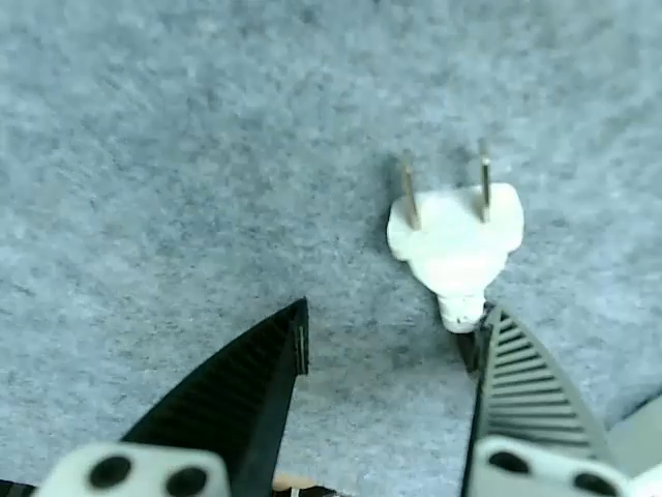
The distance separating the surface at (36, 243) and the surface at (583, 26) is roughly 12.5 cm.
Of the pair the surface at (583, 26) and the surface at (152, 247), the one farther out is the surface at (152, 247).
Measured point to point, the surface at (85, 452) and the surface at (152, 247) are 5.2 cm apart.
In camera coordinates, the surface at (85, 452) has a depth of 7.4 cm.
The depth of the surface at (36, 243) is 11.5 cm.
